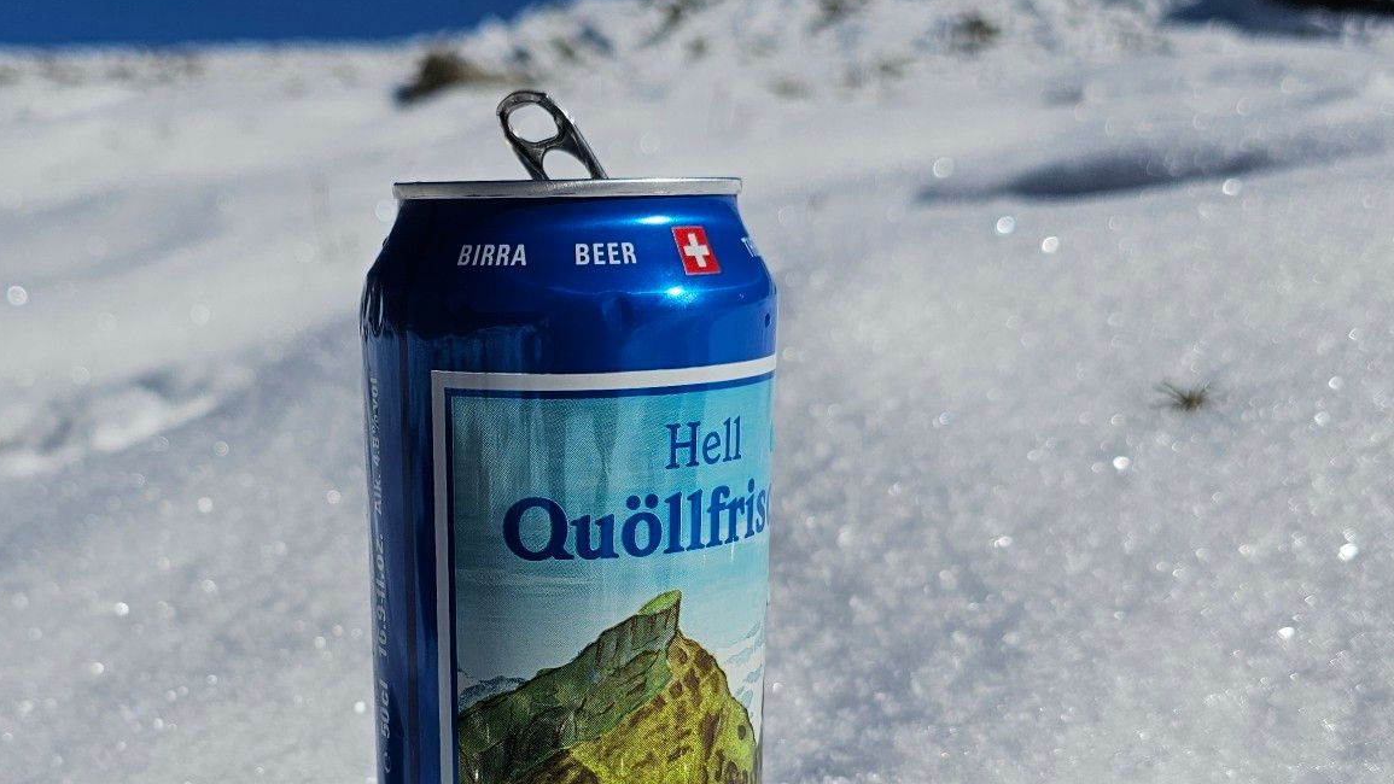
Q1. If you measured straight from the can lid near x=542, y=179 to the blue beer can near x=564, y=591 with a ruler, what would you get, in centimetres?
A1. Roughly 6.5 cm.

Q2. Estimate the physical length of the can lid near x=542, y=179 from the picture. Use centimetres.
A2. Roughly 5.5 cm.

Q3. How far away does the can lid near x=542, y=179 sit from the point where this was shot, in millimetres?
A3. Roughly 301 mm.

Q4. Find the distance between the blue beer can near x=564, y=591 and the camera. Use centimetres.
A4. Roughly 30.1 cm.

